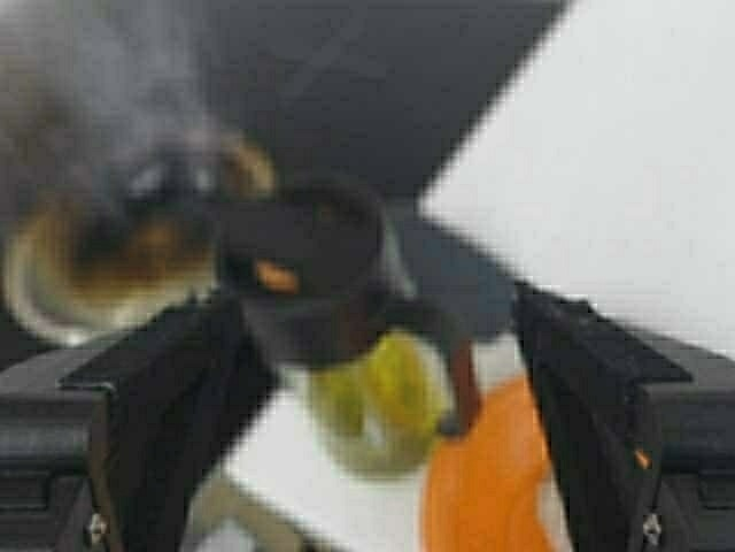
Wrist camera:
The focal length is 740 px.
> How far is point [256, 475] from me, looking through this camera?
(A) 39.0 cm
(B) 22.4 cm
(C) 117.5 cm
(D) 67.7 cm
A
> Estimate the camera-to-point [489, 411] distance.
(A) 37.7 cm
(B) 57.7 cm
A
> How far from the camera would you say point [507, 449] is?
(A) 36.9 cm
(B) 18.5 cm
A
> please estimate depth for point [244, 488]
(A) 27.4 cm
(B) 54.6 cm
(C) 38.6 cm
C
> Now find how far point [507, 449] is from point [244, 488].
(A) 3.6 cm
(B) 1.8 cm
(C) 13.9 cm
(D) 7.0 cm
C
